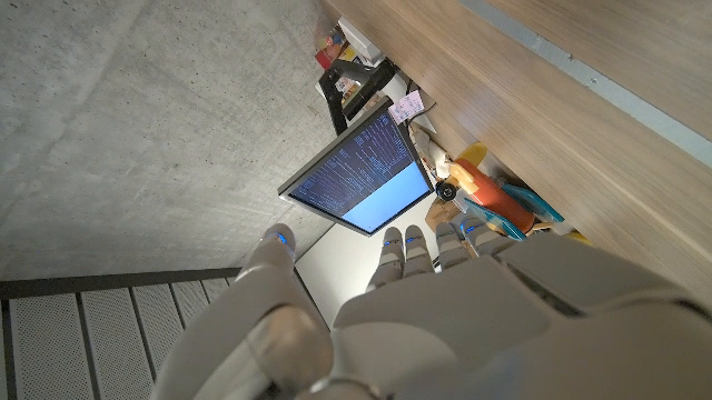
What distance is the surface at x=78, y=362 from the camera at in centimeters?

95.6 centimetres, roughly.

What distance is the surface at x=378, y=195 from the camera at in centimeters?

90.6 centimetres, roughly.

What distance is the surface at x=154, y=176 from the camera at in centimeters?

105.4 centimetres, roughly.

What distance is the surface at x=161, y=116 from the camera at in centimeters?

91.3 centimetres, roughly.

What distance is the surface at x=287, y=171 from the camera at in centimeters?

152.5 centimetres, roughly.

What distance is the surface at x=157, y=249 from the camera at in centimeters?

133.7 centimetres, roughly.

What's the camera depth reading for the surface at x=589, y=90 in centimeters?

Close to 21.0 centimetres.

